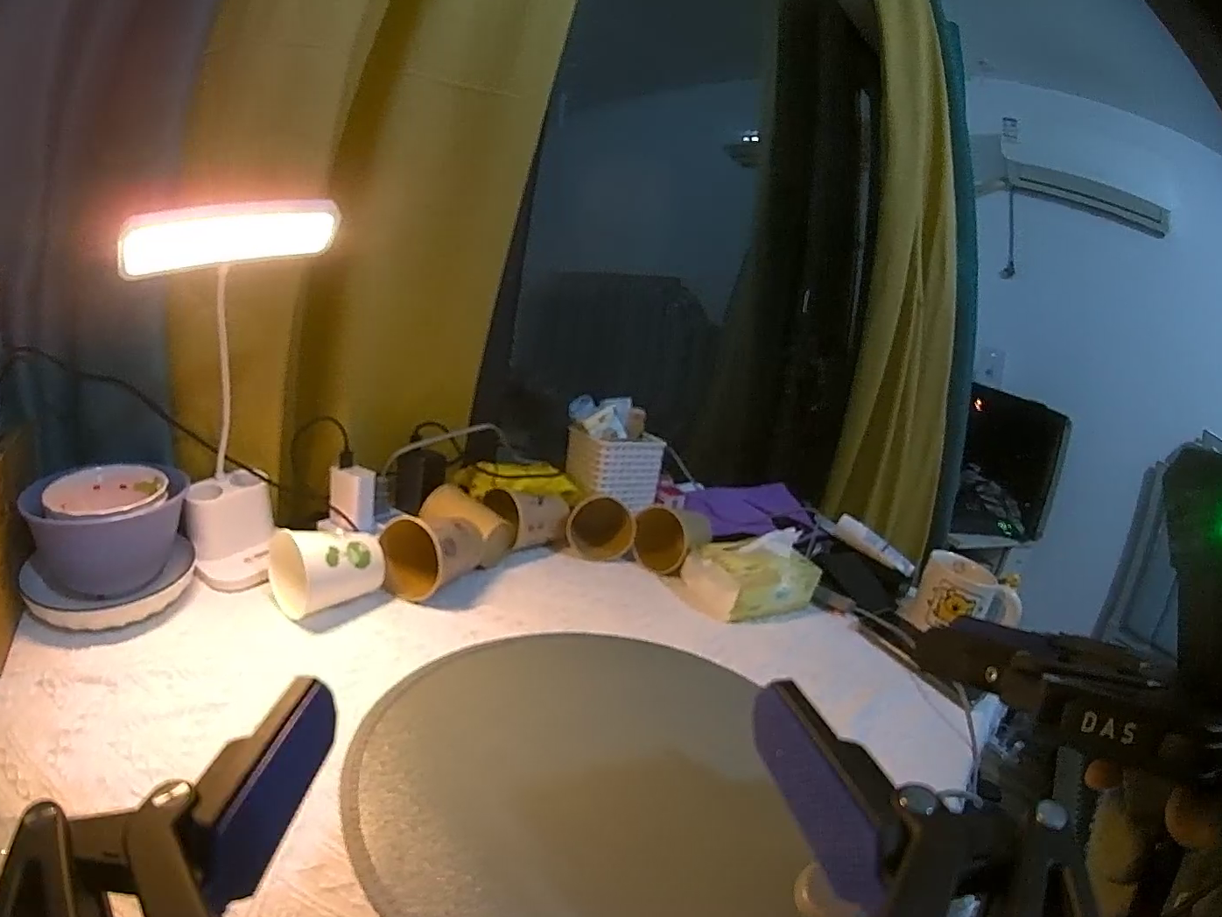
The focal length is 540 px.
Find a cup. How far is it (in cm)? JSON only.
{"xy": [317, 570], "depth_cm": 37.8}
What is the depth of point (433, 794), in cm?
26.1
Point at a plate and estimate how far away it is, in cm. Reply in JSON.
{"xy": [157, 598], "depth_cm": 33.7}
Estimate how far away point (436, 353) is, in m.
0.541
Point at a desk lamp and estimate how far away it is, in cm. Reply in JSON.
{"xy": [229, 523], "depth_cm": 43.3}
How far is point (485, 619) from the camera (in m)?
0.447
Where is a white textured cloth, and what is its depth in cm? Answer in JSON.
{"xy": [98, 721], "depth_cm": 23.2}
